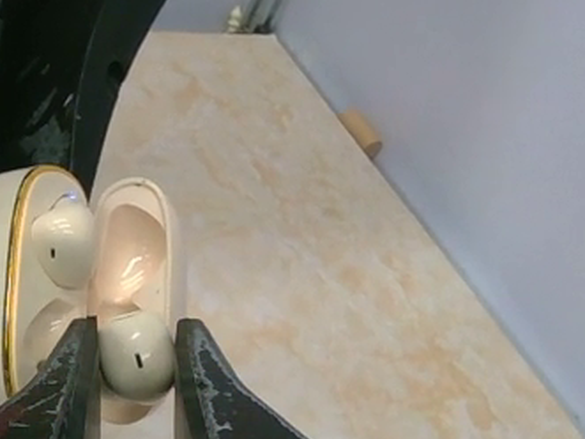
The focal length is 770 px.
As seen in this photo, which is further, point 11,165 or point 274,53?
point 274,53

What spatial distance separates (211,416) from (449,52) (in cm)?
68.0

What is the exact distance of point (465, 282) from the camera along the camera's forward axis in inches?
27.56

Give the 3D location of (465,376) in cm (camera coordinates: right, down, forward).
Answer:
(13.0, 12.0, 61.6)

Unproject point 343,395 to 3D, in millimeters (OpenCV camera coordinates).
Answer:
(34, 123, 546)

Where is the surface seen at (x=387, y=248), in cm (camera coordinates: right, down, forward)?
(7.9, 2.5, 68.4)

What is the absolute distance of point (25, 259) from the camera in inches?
5.70

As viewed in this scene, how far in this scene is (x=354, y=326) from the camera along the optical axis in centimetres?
60.0

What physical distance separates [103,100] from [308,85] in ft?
2.11

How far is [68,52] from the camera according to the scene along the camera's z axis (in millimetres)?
185

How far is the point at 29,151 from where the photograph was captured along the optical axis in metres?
0.18

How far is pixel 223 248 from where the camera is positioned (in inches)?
23.40

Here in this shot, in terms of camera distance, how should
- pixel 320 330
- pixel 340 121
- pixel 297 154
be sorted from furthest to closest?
pixel 340 121
pixel 297 154
pixel 320 330

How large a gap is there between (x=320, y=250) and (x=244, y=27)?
365mm

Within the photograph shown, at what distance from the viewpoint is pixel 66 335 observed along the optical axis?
0.13 m

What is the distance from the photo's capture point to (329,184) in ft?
2.34

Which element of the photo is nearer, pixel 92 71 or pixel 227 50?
pixel 92 71

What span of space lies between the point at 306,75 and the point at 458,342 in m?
0.34

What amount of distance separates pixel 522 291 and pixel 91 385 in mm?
628

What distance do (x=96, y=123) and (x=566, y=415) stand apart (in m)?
0.54

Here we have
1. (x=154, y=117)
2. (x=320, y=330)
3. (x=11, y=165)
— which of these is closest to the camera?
(x=11, y=165)

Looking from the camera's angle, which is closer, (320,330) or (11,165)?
(11,165)

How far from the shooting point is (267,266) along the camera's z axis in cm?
60.3
